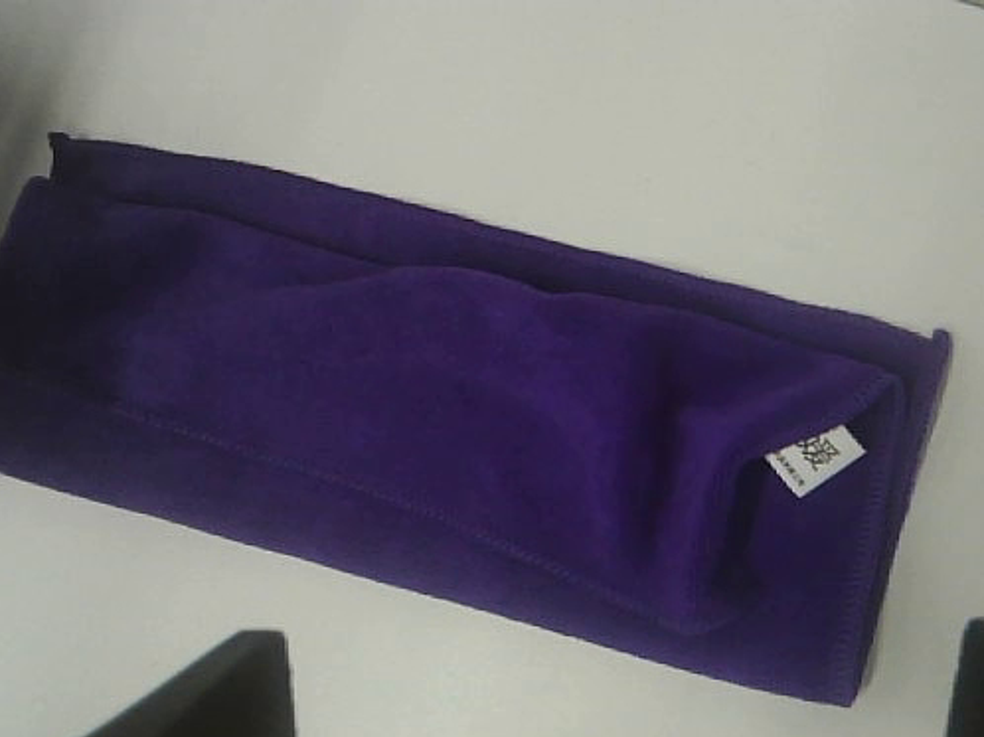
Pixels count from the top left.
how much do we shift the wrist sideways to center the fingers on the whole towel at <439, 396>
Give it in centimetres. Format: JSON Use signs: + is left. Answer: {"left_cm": 5.3}
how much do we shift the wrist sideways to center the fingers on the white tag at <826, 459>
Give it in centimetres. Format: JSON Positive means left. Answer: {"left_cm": -6.6}
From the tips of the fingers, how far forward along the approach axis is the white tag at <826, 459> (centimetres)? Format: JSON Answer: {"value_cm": 16.8}
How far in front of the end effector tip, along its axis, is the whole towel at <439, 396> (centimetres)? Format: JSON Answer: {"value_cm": 20.4}
